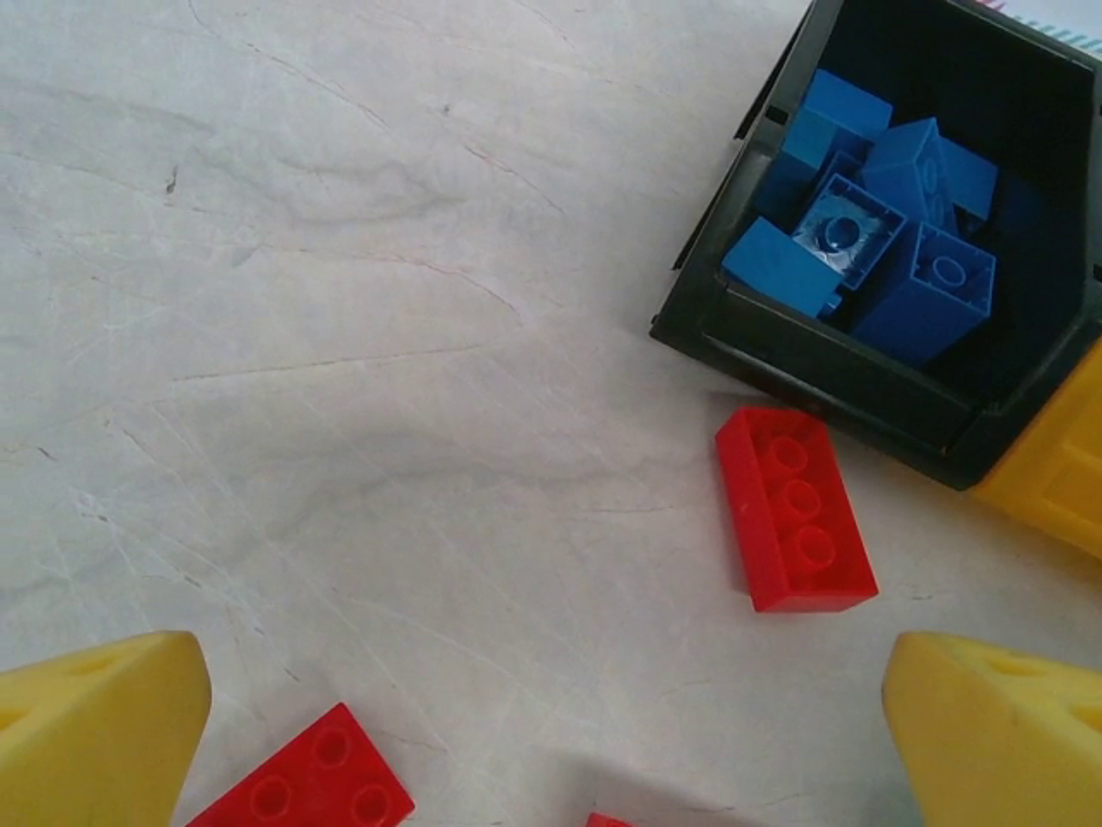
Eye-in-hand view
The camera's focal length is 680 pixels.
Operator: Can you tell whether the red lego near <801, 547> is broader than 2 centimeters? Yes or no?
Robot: yes
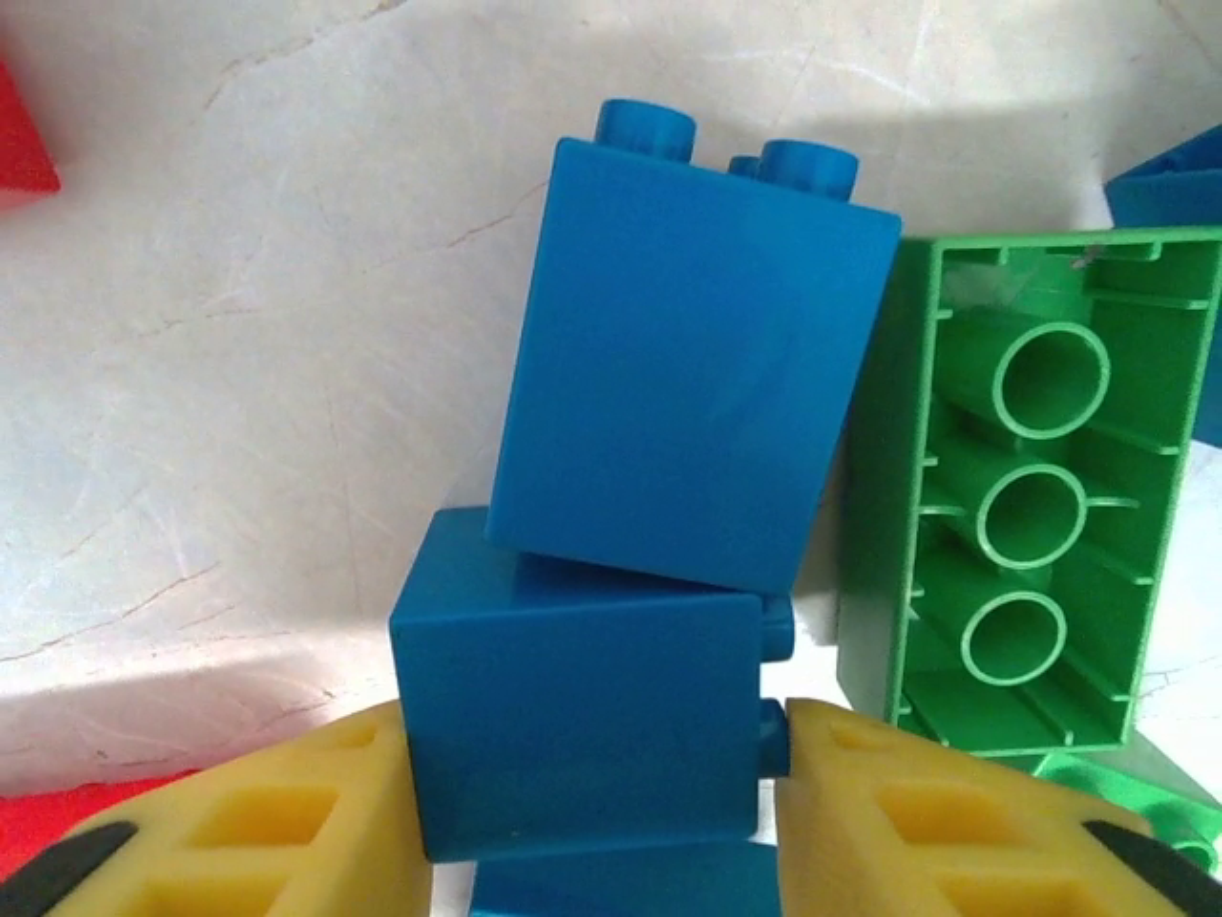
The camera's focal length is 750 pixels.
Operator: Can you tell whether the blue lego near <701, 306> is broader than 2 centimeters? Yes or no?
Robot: yes
